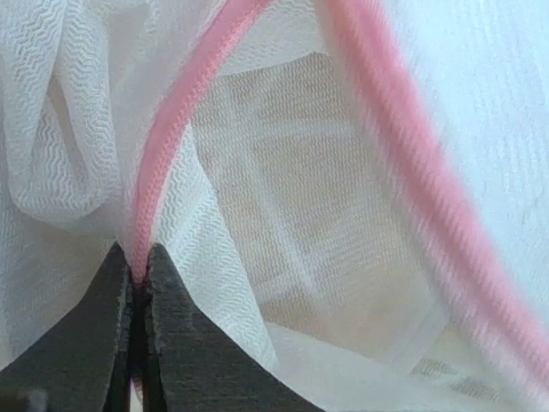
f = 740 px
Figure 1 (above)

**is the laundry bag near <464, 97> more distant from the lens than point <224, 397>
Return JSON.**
{"estimate": true}

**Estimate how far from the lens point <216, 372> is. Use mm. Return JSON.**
{"estimate_mm": 87}

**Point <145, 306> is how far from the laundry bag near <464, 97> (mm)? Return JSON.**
{"estimate_mm": 73}

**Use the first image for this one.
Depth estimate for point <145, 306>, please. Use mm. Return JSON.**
{"estimate_mm": 113}

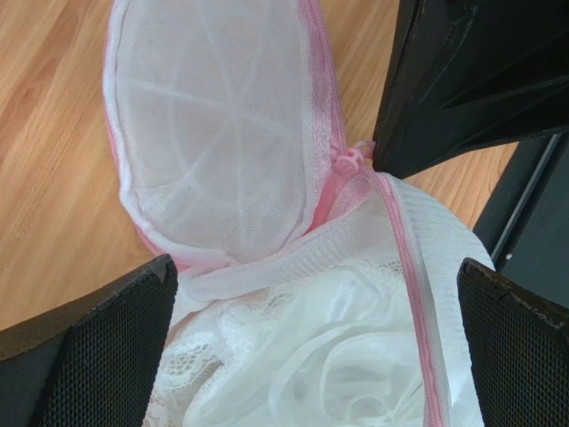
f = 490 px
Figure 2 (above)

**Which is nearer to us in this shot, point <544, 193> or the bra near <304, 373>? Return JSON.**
{"estimate": "bra near <304, 373>"}

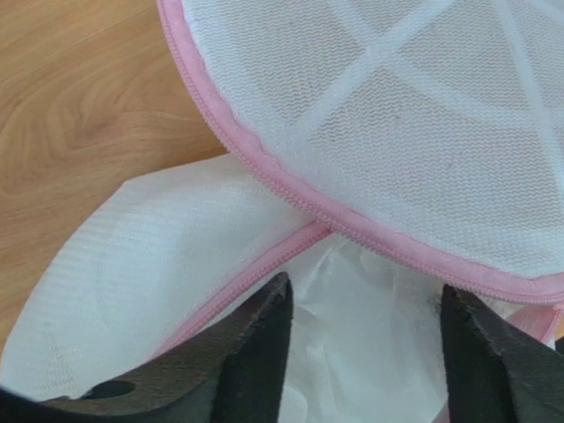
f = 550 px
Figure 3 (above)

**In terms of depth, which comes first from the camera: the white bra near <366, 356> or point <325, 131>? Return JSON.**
{"estimate": "point <325, 131>"}

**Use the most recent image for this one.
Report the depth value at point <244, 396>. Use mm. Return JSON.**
{"estimate_mm": 95}

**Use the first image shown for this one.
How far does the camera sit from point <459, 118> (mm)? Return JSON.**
{"estimate_mm": 145}

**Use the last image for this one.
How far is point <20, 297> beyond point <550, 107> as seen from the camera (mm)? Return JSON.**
{"estimate_mm": 86}

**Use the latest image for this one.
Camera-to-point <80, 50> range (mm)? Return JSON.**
{"estimate_mm": 202}

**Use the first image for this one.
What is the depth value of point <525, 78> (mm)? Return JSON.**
{"estimate_mm": 154}

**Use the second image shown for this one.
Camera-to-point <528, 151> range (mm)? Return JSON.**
{"estimate_mm": 291}

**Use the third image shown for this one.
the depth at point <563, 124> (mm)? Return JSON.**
{"estimate_mm": 128}

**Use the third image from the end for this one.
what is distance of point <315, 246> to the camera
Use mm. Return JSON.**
{"estimate_mm": 164}

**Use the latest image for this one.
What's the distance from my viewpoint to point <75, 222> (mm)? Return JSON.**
{"estimate_mm": 211}

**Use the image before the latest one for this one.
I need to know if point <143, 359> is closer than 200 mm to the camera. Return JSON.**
{"estimate": true}

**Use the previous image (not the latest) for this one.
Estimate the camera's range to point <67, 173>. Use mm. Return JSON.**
{"estimate_mm": 284}

